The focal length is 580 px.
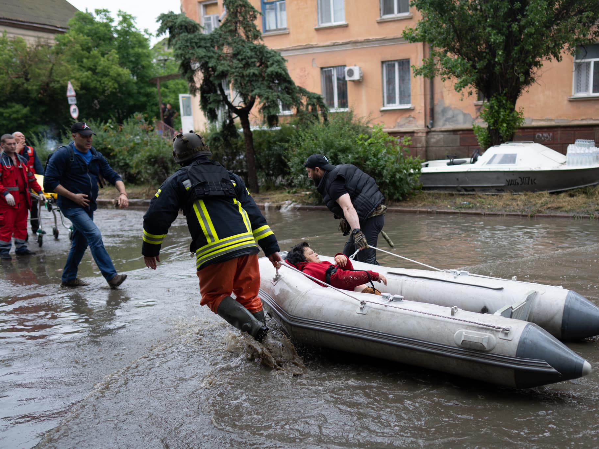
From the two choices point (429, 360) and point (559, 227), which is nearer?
point (429, 360)

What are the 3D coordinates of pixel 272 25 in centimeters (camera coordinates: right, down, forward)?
(-104, -762, 2205)

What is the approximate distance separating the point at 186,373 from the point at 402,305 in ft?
5.73

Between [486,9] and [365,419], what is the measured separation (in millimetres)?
11250

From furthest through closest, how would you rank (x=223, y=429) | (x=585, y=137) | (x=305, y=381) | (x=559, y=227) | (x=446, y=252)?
(x=585, y=137) > (x=559, y=227) > (x=446, y=252) > (x=305, y=381) > (x=223, y=429)

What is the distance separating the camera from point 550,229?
957cm

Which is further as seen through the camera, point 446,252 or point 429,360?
point 446,252

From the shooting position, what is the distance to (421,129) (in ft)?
63.4

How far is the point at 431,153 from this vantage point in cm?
1932

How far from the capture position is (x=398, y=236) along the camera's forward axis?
9.59m

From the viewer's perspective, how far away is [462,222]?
10.7m

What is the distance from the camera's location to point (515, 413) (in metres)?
3.54

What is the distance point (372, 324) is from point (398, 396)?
55cm

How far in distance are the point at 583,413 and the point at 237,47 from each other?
12.8 metres

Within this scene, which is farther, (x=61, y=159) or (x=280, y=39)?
(x=280, y=39)

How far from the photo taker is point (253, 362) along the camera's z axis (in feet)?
15.1

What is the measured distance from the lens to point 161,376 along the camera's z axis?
447cm

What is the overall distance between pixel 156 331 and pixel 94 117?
33919 mm

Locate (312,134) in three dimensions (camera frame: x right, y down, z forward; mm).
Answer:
(320, -2123, 13598)

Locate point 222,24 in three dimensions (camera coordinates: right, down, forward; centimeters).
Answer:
(-199, -517, 1493)

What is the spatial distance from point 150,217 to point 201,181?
1.50 feet

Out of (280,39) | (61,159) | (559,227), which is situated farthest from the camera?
(280,39)

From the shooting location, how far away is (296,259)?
5354mm
